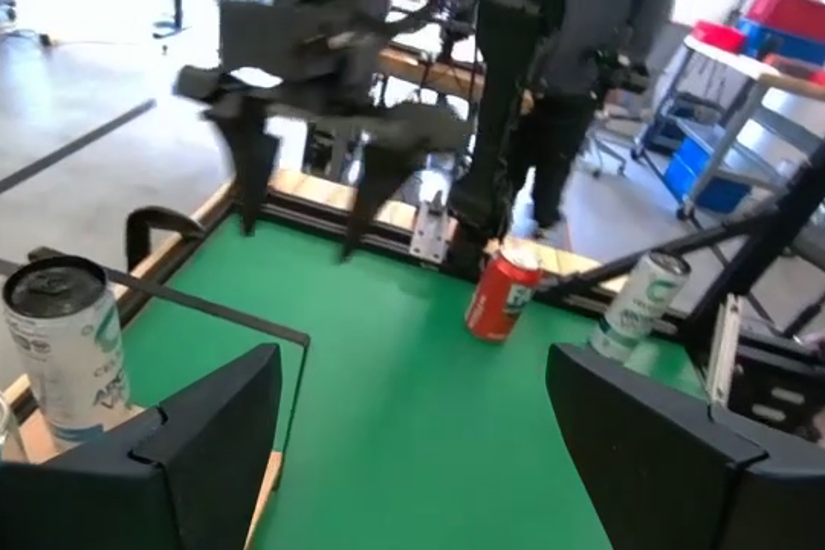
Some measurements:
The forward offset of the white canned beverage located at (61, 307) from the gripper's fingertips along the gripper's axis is 162 mm.
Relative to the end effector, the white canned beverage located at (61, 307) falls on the left.
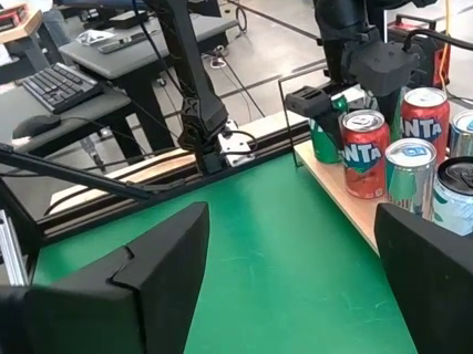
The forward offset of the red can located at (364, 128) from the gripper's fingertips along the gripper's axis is 379 mm.
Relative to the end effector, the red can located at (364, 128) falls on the right.
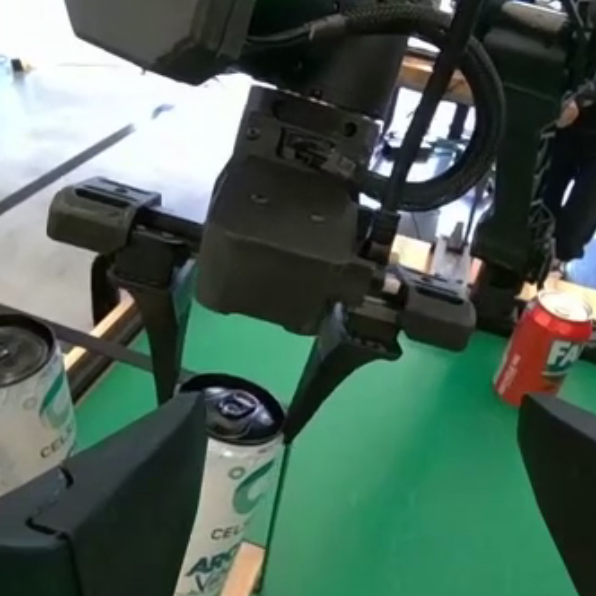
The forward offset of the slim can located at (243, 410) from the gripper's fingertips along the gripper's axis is 152 mm.
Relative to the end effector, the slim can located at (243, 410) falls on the left.
